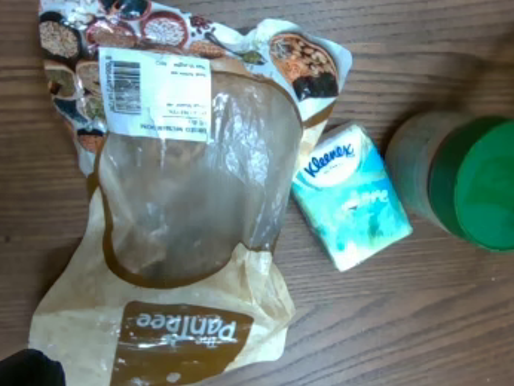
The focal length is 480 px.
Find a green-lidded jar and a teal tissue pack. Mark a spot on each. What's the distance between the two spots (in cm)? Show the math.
Green-lidded jar: pixel (482, 172), depth ~ 23.0 cm
Teal tissue pack: pixel (342, 187), depth ~ 27.5 cm
Offset across the image ~ 6.2 cm
Depth offset = 27.5 - 23.0 = 4.5 cm
Distance = sqrt(offset across the image**2 + depth offset**2) = sqrt(6.2**2 + 4.5**2) = 7.7 cm
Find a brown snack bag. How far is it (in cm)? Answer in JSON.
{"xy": [193, 101], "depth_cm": 22.1}
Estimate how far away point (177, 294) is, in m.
0.247
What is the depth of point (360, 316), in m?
0.330
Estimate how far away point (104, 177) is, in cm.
24.7
